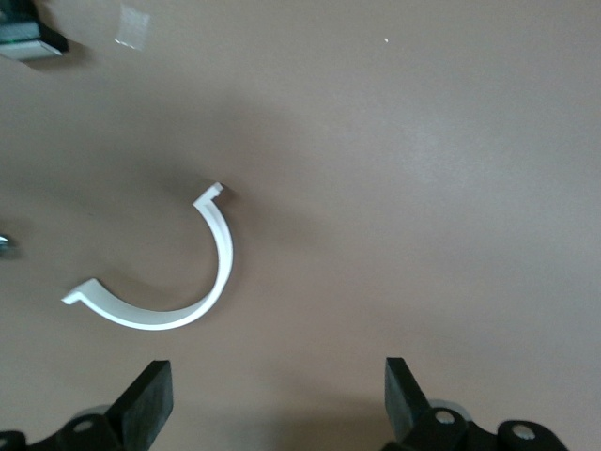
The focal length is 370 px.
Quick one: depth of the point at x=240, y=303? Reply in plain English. The camera sees the point at x=240, y=303 at a depth of 15.1 inches.
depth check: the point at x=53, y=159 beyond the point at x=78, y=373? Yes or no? No
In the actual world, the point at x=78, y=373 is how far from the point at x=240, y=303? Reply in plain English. The estimated distance from the point at x=240, y=303 to the point at x=78, y=373 is 8.2 inches.
